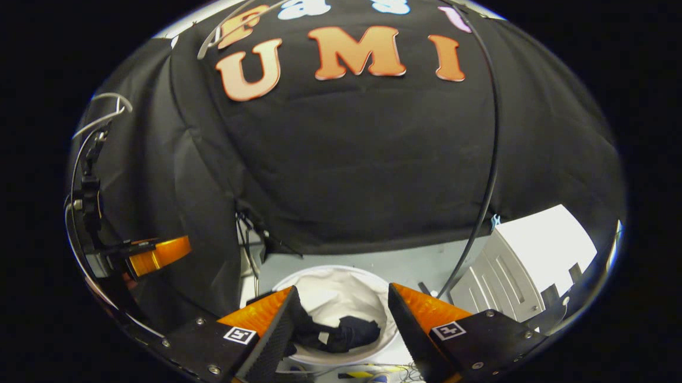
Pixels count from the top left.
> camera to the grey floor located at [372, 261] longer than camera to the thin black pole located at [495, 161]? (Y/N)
Y.
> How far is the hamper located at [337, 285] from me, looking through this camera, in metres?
About 0.612 metres.
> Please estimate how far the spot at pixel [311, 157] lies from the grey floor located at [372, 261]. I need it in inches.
About 34.0 inches.
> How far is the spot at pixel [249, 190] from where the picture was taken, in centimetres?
About 101.5 centimetres.
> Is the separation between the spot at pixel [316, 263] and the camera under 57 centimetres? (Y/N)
N.
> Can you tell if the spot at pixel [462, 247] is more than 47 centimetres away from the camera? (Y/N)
Y.
